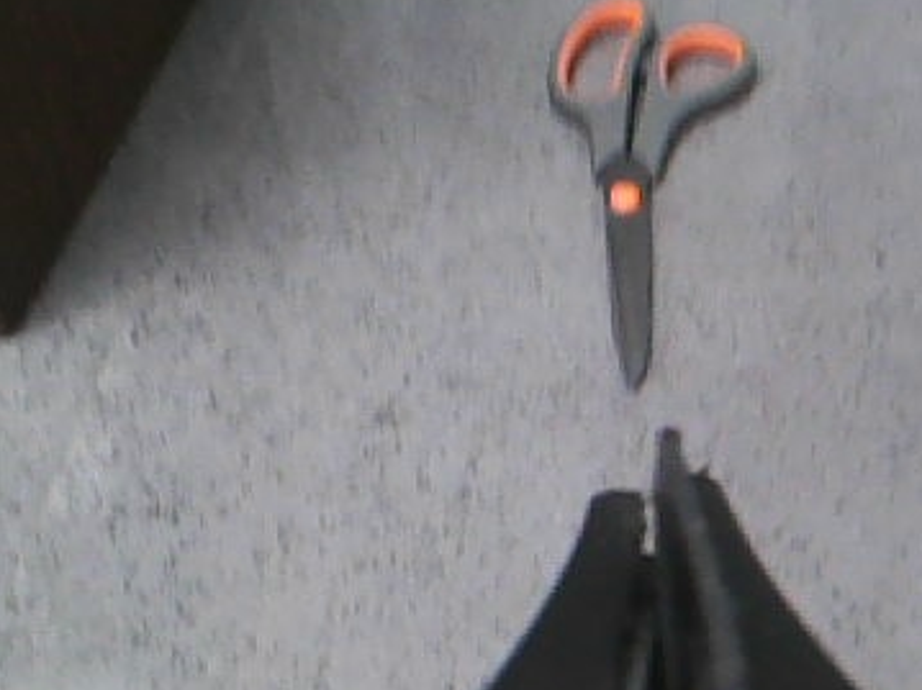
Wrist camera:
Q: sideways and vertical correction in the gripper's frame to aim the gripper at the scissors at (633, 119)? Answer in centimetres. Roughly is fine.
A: left by 1 and down by 5
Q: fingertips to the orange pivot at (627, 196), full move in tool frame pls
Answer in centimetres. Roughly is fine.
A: left by 1, down by 7 and forward by 30
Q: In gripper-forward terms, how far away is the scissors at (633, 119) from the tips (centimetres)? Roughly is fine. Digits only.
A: 35
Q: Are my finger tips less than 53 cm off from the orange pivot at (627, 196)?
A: yes
